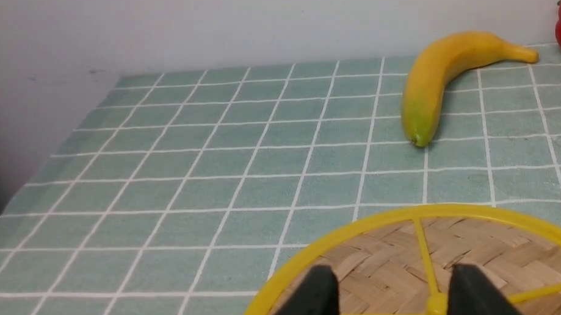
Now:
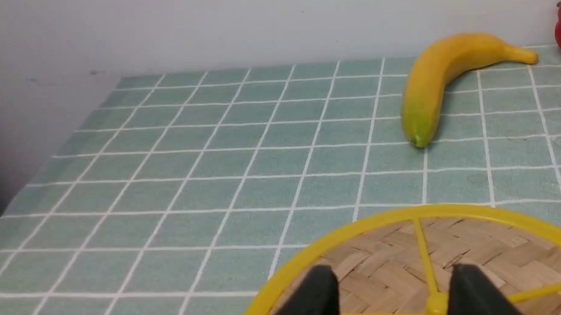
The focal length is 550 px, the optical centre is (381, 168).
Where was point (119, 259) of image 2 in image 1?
[118, 259]
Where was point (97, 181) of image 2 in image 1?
[96, 180]
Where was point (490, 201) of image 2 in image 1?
[491, 201]
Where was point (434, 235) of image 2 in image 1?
[434, 235]
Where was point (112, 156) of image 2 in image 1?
[111, 155]
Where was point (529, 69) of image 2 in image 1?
[530, 68]
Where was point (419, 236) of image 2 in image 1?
[419, 235]
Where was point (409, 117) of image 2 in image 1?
[409, 116]
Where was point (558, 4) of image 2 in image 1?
[559, 3]
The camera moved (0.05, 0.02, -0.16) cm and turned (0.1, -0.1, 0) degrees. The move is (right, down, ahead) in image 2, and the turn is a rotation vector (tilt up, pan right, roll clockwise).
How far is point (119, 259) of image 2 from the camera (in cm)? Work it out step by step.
In image 1: (118, 259)
Lens distortion: small
Without the rotation = (118, 259) rotated by (-0.1, 0.1, 0) degrees = (119, 260)
Shift in y = 260 - 259 = 1 px, too small to triangulate
Depth ≈ 34.3 cm
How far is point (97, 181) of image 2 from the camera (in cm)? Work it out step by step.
In image 1: (96, 180)
Lens distortion: small
Without the rotation = (96, 180) rotated by (-0.1, 0.1, 0) degrees = (97, 181)
Shift in x = 97 - 97 = 0 px, too small to triangulate
Depth ≈ 41.1 cm
